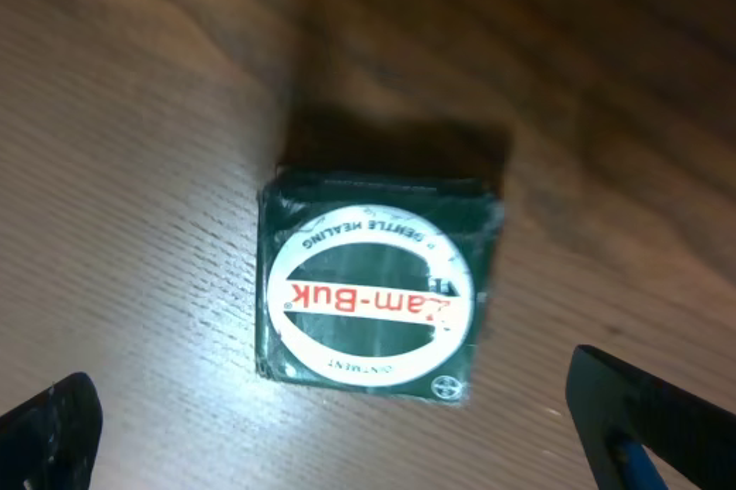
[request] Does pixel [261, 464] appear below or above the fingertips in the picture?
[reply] Below
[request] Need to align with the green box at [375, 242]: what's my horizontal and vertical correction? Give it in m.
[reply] 0.015 to the right / 0.019 up
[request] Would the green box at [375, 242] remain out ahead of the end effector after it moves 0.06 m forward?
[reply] No
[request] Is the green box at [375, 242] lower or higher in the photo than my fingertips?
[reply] Higher
